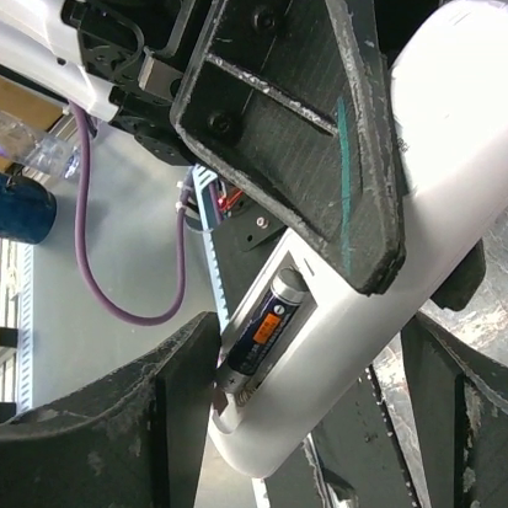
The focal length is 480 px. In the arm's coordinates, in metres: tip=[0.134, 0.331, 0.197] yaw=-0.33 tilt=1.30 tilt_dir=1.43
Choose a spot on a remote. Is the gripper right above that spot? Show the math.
Remote: at (466, 162)
Where the gripper would land: (309, 319)
Error right in the picture ≈ 0.063 m
Error up in the picture ≈ 0.014 m
Picture right, in the arm's axes = (cos(yaw), sin(yaw)) = (cos(-0.33), sin(-0.33)) = (0.946, -0.324)
Picture up, in the arm's axes = (-sin(yaw), cos(yaw)) = (0.324, 0.946)
Move = error right · picture right + error up · picture up = 0.063 · (0.946, -0.324) + 0.014 · (0.324, 0.946) = (0.064, -0.007) m
Target = tip + move = (0.134, 0.331) + (0.064, -0.007) = (0.198, 0.324) m
Length of the move = √(0.064² + (-0.007)²) = 0.064 m
Lined up (within 0.02 m)? 0.064 ≥ 0.02, so no
